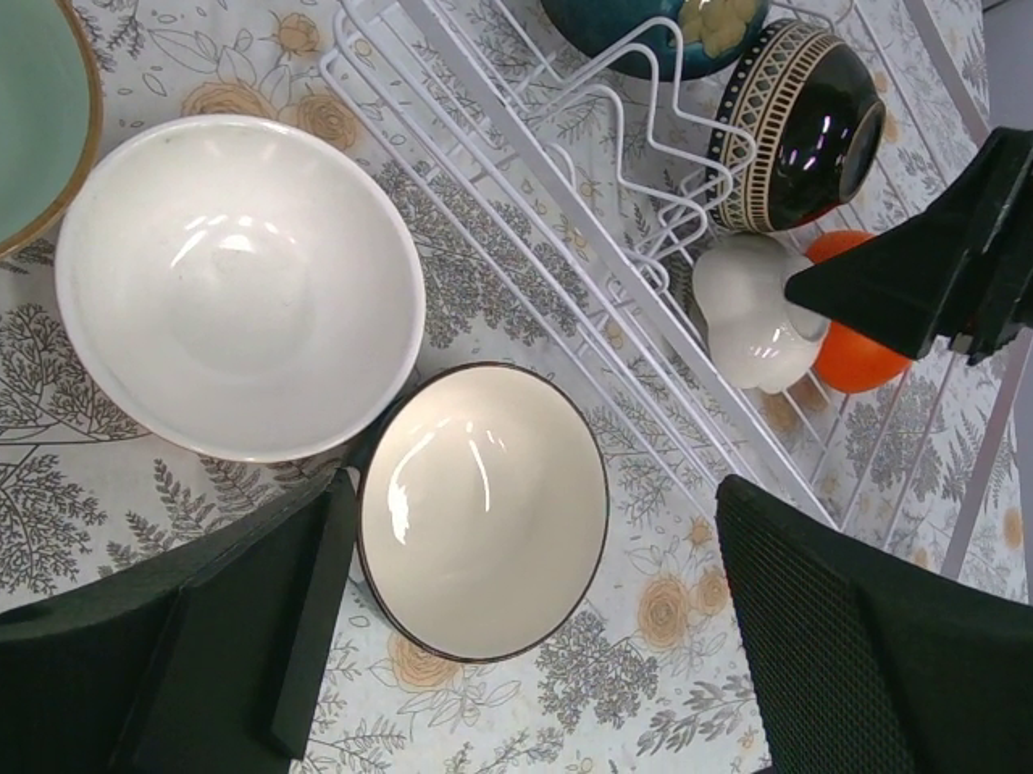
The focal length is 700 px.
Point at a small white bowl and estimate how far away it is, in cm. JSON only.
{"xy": [767, 331], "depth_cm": 37.8}
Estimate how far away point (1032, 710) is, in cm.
5.2
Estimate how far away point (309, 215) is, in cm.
26.6
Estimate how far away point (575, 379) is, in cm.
37.5
